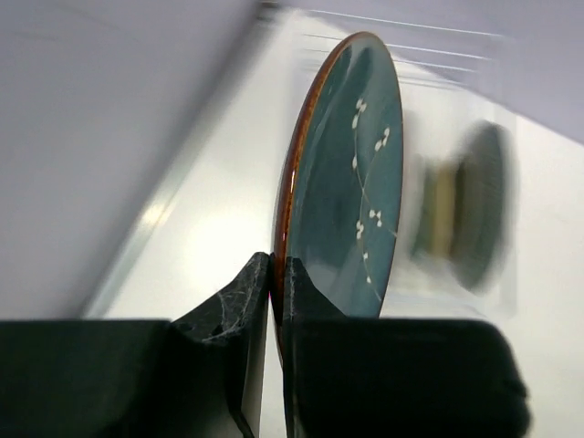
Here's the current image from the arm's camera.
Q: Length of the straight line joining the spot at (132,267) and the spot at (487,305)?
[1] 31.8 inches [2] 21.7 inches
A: 2
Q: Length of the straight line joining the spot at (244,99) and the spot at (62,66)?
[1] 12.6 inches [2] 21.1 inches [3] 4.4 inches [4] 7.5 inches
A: 1
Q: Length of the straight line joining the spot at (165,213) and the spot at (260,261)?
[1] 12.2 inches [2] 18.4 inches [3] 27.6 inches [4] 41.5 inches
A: 2
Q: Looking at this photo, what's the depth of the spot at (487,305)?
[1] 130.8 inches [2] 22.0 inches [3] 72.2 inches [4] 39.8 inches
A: 2
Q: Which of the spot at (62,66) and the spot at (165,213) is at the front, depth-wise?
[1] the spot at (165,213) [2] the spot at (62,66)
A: 2
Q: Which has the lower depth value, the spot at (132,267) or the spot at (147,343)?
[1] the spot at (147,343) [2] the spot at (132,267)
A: 1
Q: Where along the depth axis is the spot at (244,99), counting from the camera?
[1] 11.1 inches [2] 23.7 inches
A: 2
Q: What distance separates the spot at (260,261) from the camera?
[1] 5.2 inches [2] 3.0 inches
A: 1
